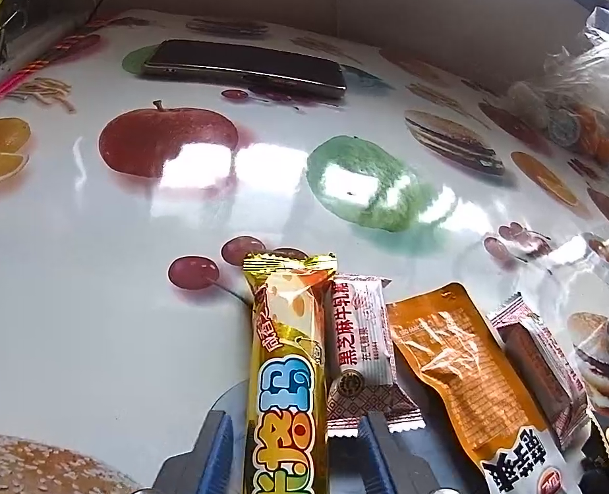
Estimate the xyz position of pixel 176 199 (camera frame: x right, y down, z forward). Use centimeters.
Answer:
(-6.1, -2.4, 18.9)

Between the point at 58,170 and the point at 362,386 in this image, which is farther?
the point at 58,170

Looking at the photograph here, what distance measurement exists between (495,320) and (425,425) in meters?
0.073

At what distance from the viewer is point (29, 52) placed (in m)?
0.303

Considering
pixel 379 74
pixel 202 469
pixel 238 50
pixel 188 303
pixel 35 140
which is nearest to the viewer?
pixel 202 469

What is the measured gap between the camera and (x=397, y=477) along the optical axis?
79 mm

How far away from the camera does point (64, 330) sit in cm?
12.9

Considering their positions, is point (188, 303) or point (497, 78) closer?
point (188, 303)

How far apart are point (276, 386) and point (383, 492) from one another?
4.5cm

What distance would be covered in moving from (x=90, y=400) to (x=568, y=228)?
34.0cm

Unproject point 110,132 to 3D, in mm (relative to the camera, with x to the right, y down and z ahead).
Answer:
(-114, -73, 218)

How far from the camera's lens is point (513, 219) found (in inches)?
10.23

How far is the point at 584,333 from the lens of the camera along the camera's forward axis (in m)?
0.201

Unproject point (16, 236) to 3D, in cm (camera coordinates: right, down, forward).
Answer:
(-13.0, -1.1, 15.2)

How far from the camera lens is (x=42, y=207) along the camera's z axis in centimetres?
16.6

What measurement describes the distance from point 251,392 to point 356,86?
306mm

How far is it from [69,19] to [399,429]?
0.535 metres

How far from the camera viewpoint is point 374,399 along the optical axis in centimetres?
12.8

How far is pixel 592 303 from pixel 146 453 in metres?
0.275

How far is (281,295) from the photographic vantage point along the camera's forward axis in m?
0.137

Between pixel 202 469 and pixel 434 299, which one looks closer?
pixel 202 469

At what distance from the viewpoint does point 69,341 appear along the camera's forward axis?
0.126m

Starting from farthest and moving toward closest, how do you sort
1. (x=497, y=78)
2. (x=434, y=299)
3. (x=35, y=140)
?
(x=497, y=78)
(x=35, y=140)
(x=434, y=299)
